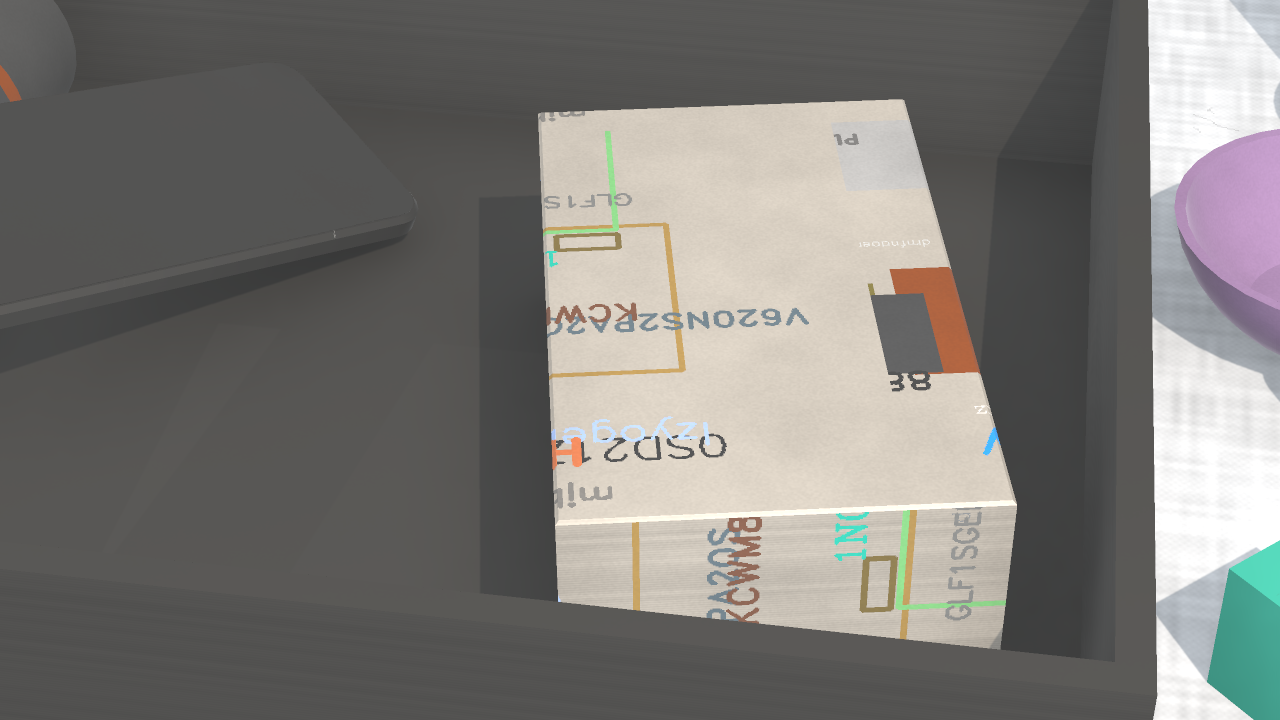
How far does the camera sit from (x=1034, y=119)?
0.70 meters

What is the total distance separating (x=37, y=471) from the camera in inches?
23.41

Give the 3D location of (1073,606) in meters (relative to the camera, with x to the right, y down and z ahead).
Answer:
(0.102, 0.058, 0.552)

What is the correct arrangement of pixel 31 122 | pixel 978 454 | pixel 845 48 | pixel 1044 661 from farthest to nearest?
pixel 845 48
pixel 31 122
pixel 978 454
pixel 1044 661

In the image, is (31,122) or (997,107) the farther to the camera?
(997,107)

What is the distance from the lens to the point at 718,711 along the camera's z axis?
0.45 m

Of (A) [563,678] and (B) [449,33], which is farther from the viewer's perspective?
(B) [449,33]

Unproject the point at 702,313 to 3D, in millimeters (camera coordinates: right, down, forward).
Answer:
(15, -11, 545)

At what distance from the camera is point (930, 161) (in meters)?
0.70

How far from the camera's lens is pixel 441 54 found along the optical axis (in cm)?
71.7

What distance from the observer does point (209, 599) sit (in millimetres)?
455

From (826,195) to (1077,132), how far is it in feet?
0.47

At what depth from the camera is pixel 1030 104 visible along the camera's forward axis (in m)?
0.69

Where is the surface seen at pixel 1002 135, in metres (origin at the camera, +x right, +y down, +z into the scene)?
(0.109, -0.067, 0.702)

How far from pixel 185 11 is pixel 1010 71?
0.25 m

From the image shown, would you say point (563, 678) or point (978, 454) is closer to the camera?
point (563, 678)

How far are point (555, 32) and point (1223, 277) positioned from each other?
0.711 ft

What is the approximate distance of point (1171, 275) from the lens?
663mm

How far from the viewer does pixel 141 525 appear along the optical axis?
0.58 meters

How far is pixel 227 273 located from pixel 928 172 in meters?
0.21

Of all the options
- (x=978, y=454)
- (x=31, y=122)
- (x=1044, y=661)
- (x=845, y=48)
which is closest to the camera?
(x=1044, y=661)

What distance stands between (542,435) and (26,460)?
0.432 ft

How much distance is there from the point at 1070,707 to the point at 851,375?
0.376 ft
